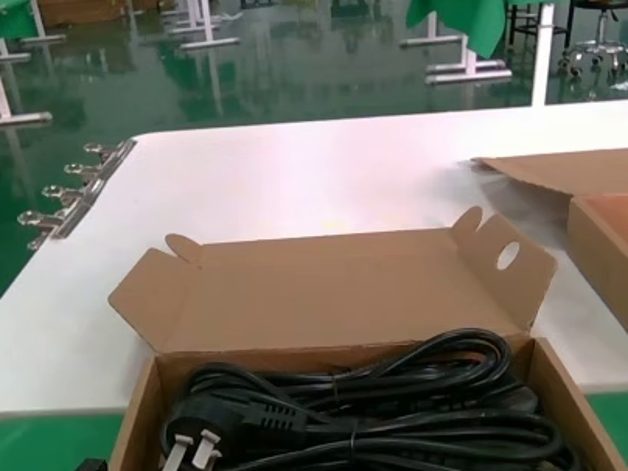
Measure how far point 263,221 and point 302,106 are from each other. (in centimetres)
about 273.0 centimetres
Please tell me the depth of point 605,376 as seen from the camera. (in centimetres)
about 38.1 centimetres
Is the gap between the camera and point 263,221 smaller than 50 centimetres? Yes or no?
no
